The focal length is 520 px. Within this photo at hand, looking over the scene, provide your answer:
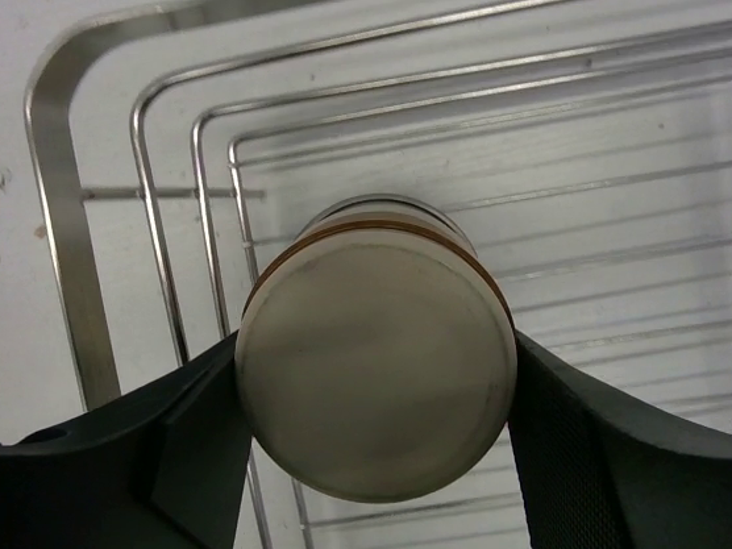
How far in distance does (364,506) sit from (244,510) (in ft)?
0.18

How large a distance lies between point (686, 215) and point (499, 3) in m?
0.12

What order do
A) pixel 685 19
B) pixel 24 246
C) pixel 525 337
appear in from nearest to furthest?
pixel 525 337 → pixel 685 19 → pixel 24 246

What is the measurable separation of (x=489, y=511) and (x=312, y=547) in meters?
0.08

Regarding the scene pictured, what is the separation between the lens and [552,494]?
0.10m

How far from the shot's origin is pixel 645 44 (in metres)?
0.21

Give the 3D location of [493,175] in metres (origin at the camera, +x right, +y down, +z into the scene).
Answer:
(0.054, -0.042, 0.217)

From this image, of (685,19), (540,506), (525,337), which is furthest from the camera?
(685,19)

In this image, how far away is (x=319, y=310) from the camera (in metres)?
0.11

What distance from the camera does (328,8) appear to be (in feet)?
0.70

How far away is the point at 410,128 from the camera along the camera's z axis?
21.7 centimetres

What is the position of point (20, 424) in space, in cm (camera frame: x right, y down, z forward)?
(-16.0, 6.9, 24.3)

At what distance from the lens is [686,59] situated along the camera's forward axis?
8.13 inches

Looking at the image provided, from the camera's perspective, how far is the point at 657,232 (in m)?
0.21

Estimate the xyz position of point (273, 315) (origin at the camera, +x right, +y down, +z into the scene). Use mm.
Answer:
(-20, 9, 113)

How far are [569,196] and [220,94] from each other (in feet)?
0.51

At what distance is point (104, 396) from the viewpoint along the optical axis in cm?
12.1

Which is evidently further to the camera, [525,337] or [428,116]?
[428,116]

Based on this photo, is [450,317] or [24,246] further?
[24,246]

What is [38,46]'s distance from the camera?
0.726ft

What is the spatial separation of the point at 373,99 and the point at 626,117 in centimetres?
10.6

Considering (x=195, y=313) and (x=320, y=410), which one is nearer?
(x=320, y=410)

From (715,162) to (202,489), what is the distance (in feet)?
0.75
